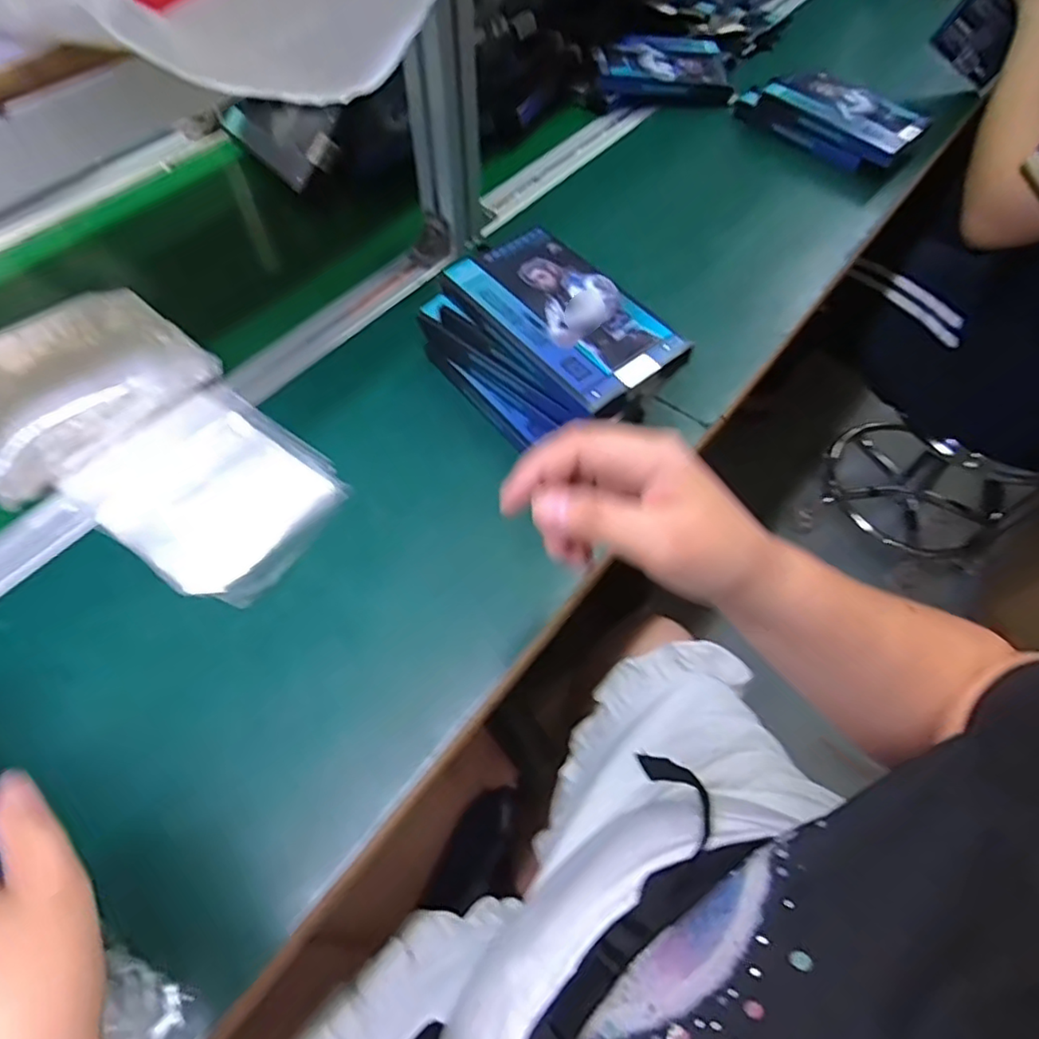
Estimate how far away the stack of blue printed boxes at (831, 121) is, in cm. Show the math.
Edge pixels: (748, 89), (901, 160)
Actual span ≈ 19.4 cm
Apparent span = √((901 − 748)² + (160 − 89)²) = 169 px
Focal length ≈ 620 px
Distance from the camera = focal length × actual span / apparent span = 620 × 19.4 / 169 = 71.2 cm
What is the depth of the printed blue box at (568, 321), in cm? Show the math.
Edge pixels: (494, 247), (641, 387)
Actual span ≈ 14.5 cm
Apparent span = √((641 − 494)² + (387 − 247)²) = 203 px
Distance from the camera = focal length × actual span / apparent span = 620 × 14.5 / 203 = 44.3 cm
